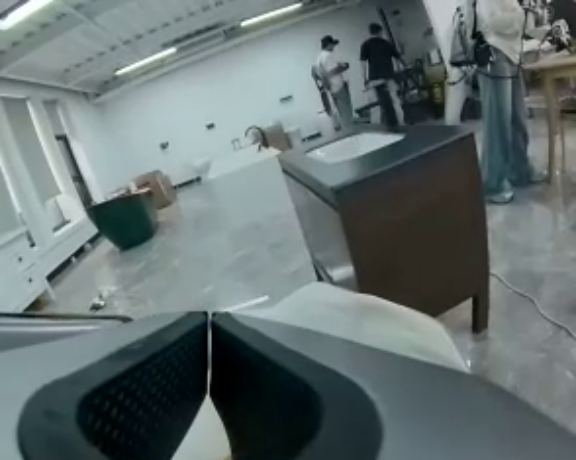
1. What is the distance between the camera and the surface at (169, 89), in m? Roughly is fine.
4.1 metres.
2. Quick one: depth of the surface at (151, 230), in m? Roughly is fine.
3.6 metres.
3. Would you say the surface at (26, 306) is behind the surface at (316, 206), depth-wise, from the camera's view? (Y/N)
Y.
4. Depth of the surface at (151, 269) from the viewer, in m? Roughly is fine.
2.6 metres.
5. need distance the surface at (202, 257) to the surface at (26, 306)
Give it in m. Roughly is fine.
1.7 metres.
